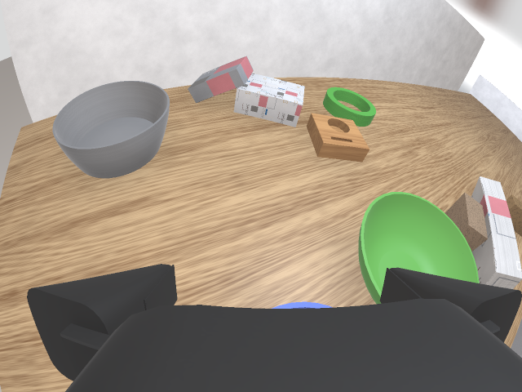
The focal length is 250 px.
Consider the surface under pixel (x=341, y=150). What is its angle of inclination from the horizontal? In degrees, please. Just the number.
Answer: 90
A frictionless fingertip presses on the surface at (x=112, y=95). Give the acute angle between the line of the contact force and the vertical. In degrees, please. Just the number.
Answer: 79
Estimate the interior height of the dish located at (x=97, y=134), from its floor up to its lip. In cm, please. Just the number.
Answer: 5.2
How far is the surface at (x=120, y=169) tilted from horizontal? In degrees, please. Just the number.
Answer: 72
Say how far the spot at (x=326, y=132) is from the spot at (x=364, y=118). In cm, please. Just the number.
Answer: 12.4
